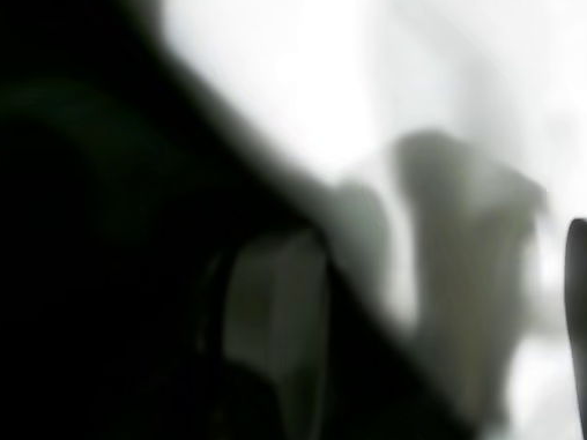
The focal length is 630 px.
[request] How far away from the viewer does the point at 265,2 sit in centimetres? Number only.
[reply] 9.4
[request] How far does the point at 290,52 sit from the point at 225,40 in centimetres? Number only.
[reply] 0.9
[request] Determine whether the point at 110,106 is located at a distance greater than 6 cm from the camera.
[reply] Yep.
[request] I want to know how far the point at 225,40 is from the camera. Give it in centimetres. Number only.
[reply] 9.0
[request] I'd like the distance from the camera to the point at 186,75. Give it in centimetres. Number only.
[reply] 8.9
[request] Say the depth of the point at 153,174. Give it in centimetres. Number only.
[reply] 9.4
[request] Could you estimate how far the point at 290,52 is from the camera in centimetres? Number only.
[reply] 9.2
